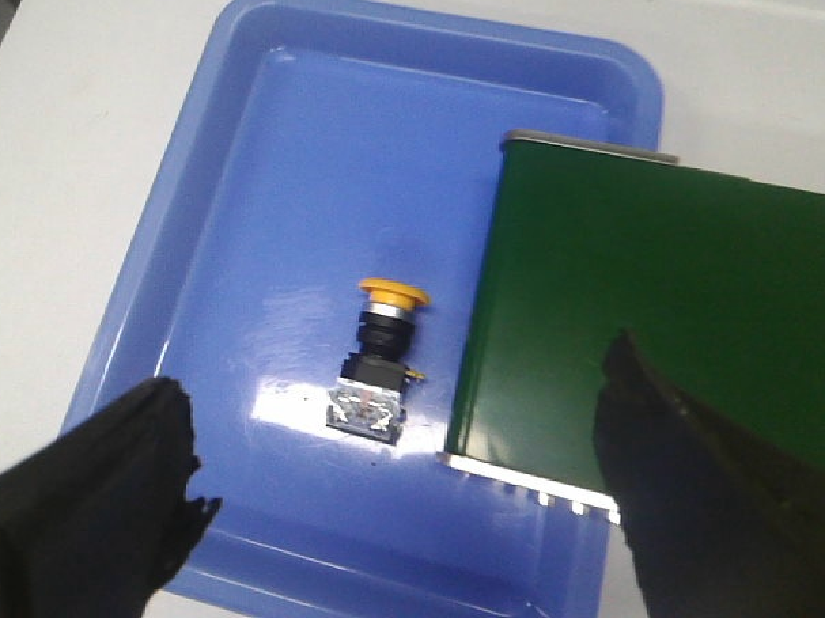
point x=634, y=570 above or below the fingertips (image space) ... below
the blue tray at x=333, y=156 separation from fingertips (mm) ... 309
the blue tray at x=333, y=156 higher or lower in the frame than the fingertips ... higher
